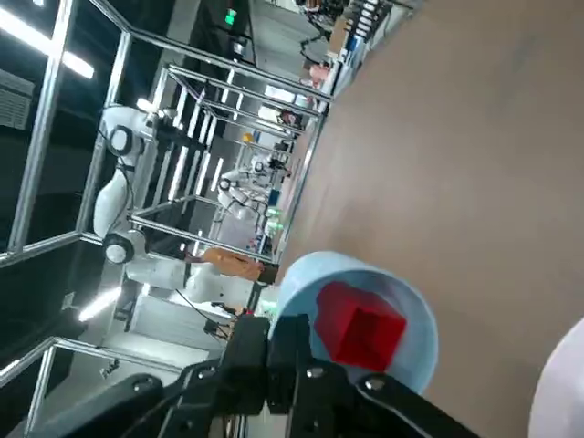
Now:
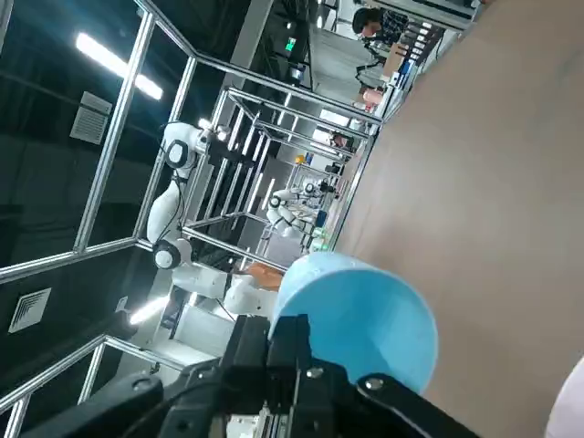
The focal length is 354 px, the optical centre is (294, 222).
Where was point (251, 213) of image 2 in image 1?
[200, 195]
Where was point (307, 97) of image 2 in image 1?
[251, 73]
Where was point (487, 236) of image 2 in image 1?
[454, 217]
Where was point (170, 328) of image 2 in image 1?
[124, 321]
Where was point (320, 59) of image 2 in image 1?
[262, 33]
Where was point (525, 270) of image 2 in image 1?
[494, 250]
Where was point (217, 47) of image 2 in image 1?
[151, 20]
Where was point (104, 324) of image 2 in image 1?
[50, 324]
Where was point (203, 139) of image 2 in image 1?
[148, 123]
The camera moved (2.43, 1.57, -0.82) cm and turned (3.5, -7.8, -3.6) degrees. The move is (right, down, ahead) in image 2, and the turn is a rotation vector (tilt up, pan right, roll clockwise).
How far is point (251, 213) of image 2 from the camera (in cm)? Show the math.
Same point in image 1: (200, 195)
Lens distortion: small
With the camera's turn undone = (200, 195) rotated by (-3.5, 7.8, 3.6) degrees = (251, 213)
Parallax in x = 251 - 251 = 0 px, too small to triangulate
Depth ≈ 585.7 cm
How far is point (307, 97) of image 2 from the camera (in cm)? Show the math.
Same point in image 1: (251, 73)
Lens distortion: small
With the camera's turn undone = (251, 73) rotated by (-3.5, 7.8, 3.6) degrees = (308, 98)
Parallax in x = 308 - 307 = 1 px, too small to triangulate
Depth ≈ 205.7 cm
